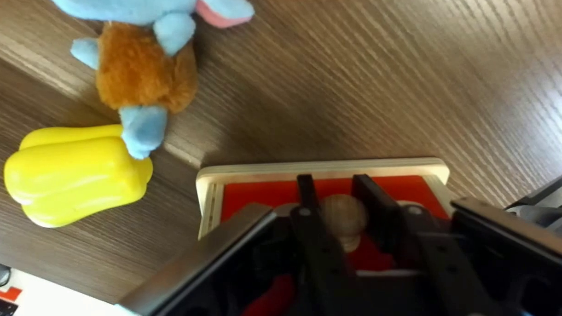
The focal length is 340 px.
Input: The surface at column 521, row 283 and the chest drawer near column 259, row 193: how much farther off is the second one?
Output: 9.0 centimeters
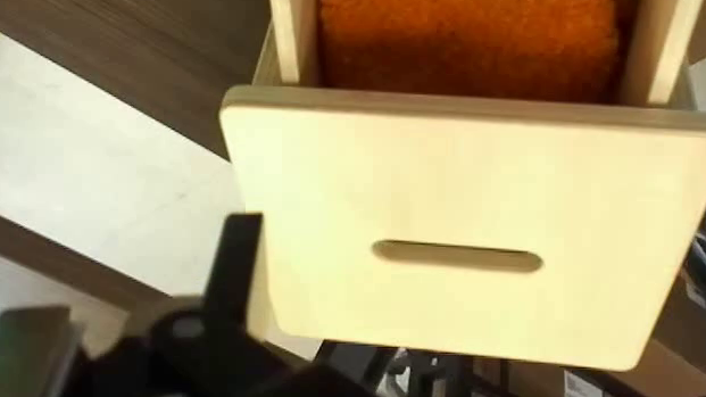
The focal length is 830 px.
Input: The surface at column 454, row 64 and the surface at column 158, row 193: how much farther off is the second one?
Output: 144.6 centimeters
